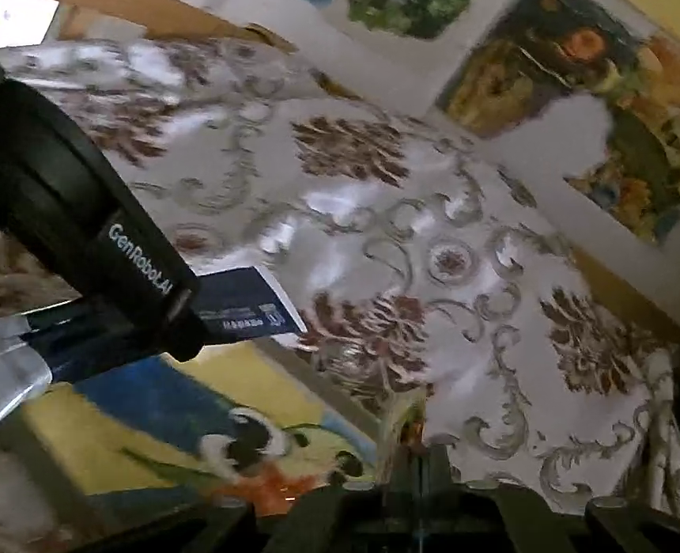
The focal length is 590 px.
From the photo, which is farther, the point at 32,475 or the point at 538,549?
the point at 32,475

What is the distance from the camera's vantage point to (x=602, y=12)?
99.7cm

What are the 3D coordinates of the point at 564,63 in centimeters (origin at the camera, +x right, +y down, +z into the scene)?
(42.4, -42.2, 104.0)

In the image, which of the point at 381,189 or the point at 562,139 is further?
the point at 562,139

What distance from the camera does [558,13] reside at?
3.363ft

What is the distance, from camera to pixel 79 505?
25.4 cm

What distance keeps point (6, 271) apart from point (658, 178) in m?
1.083

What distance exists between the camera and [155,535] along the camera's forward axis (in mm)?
77

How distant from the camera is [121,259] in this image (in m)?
0.142

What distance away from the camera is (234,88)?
2.979 ft

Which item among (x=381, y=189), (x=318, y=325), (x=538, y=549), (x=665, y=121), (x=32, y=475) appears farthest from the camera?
(x=665, y=121)

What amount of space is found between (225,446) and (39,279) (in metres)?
0.178

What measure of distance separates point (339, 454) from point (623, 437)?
36.6 cm

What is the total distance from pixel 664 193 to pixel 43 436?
111.1cm

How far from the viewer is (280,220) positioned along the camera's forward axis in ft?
2.023

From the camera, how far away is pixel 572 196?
1.079 metres

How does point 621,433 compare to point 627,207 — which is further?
point 627,207

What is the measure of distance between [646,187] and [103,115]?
0.955 m

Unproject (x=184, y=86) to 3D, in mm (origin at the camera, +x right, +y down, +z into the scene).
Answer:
(-226, -269, 794)

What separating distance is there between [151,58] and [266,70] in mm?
287

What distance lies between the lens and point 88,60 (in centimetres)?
62.9

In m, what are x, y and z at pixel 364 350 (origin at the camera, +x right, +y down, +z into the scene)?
(0.024, 0.074, 0.585)

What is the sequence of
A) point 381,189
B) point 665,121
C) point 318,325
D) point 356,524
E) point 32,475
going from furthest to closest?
point 665,121
point 381,189
point 318,325
point 32,475
point 356,524
